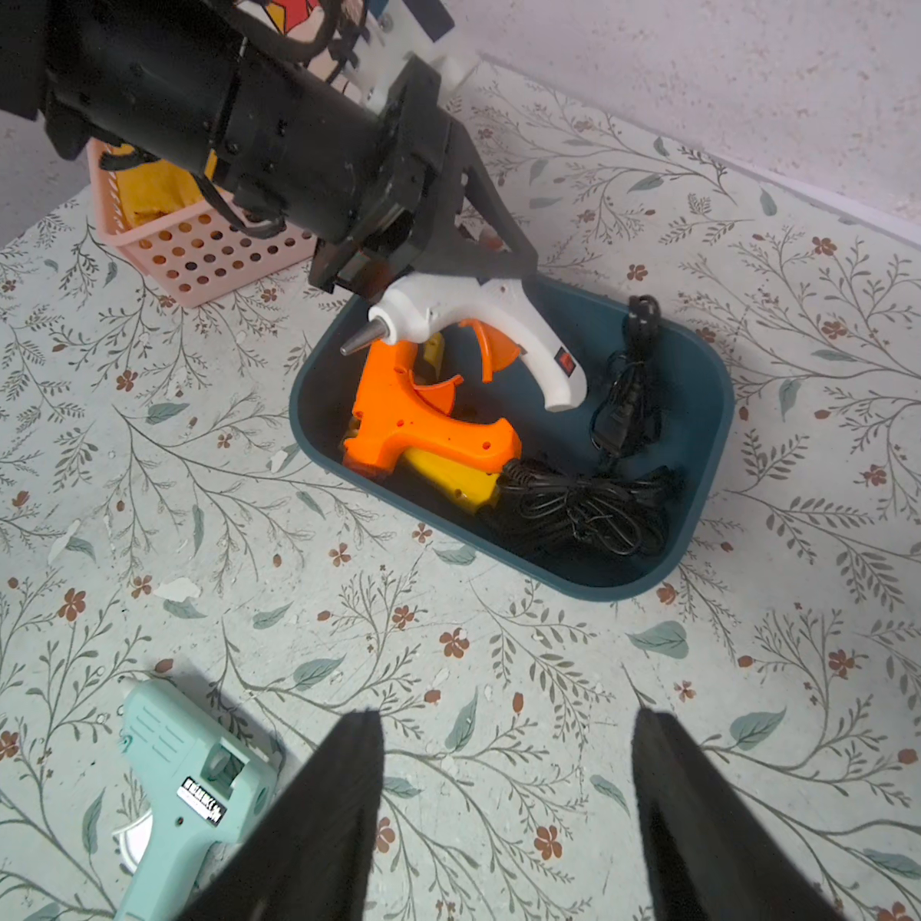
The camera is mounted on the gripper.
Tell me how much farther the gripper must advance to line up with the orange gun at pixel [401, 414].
23.5 centimetres
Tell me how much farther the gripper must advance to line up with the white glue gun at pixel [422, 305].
18.3 centimetres
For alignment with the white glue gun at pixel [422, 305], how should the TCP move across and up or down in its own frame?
left by 4.1 centimetres / up by 3.7 centimetres
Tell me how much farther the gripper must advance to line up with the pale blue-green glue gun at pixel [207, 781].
10.5 centimetres
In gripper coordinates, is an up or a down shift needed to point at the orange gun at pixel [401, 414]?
down
